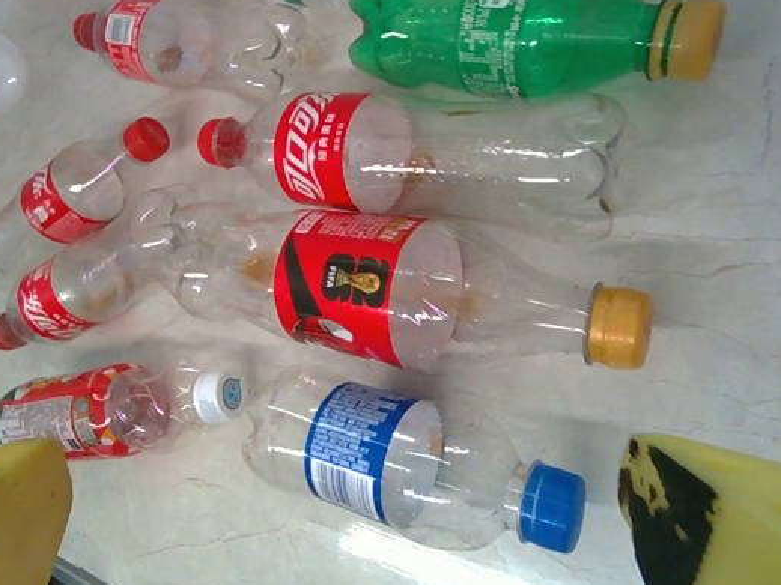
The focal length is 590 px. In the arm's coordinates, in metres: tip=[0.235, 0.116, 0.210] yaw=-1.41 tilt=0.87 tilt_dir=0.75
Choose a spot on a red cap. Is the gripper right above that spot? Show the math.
Red cap: at (145, 136)
Where the gripper would land: (597, 411)
Gap right in the image ~ -0.272 m
Gap up in the image ~ 0.184 m
Image right, in the arm's axes = (cos(yaw), sin(yaw)) = (cos(-1.41), sin(-1.41)) = (0.160, -0.987)
Image up, in the arm's axes = (-sin(yaw), cos(yaw)) = (0.987, 0.160)
Move = gap right * image right + gap up * image up = -0.272 * (0.160, -0.987) + 0.184 * (0.987, 0.160) = (0.138, 0.298) m
Goal = tip + move = (0.235, 0.116) + (0.138, 0.298) = (0.373, 0.414) m
Length of the move = sqrt(0.138**2 + 0.298**2) = 0.328 m
Lined up (within 0.02 m)? 0.328 >= 0.02, so no
